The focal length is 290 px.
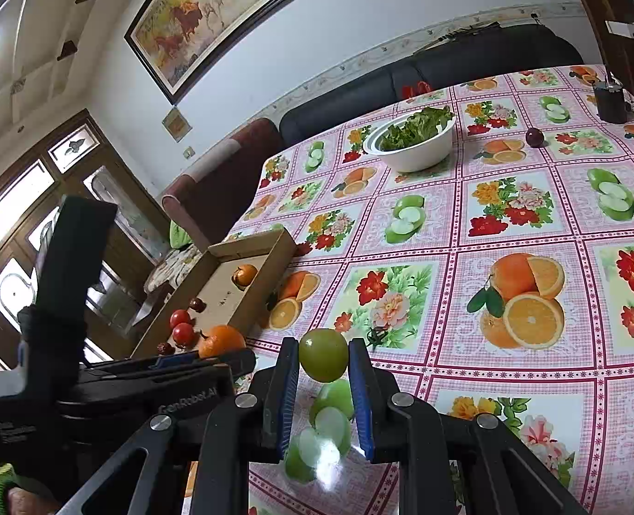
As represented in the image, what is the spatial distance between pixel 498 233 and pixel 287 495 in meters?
0.278

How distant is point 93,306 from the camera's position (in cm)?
232.5

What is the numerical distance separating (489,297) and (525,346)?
0.051 metres

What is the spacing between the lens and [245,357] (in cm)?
18.1

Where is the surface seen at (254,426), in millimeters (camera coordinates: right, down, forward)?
(-19, 49, 72)

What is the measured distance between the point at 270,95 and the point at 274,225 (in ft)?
5.636

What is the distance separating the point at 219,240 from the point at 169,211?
0.334 m

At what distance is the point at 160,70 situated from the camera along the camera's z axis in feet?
5.916

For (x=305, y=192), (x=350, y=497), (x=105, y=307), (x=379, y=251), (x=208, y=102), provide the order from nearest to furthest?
(x=350, y=497)
(x=379, y=251)
(x=305, y=192)
(x=208, y=102)
(x=105, y=307)

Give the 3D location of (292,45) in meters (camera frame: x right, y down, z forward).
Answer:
(-0.159, -1.371, 1.466)

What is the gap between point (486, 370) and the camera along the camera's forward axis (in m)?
0.149

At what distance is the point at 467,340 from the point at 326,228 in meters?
0.263

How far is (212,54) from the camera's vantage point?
5.308ft

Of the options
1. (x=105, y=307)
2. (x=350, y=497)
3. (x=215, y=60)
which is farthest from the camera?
(x=105, y=307)

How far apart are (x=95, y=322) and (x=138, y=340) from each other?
0.560 metres

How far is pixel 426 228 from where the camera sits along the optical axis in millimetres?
286

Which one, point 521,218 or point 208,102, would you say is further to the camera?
point 208,102

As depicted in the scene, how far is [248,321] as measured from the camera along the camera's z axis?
0.312m

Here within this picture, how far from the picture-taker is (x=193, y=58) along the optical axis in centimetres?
166.5

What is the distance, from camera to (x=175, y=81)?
6.097 ft

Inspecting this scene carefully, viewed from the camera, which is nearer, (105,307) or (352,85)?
(352,85)

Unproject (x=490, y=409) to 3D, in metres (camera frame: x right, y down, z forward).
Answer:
(0.103, 0.089, 0.129)

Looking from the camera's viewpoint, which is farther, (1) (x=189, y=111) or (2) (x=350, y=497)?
(1) (x=189, y=111)
